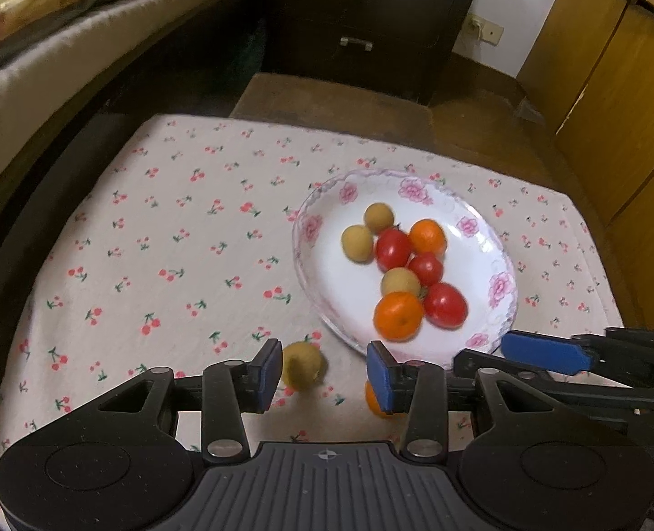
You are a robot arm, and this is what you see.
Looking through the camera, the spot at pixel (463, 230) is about 11.9 in away.
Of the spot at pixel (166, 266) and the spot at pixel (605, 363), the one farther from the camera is the spot at pixel (166, 266).
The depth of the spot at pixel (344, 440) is 7.9 in.
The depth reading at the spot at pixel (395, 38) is 32.3 in.
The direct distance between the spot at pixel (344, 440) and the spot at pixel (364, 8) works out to 39.7 in.
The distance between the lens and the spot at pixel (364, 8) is 29.6 in.
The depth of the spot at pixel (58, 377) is 6.7 in.
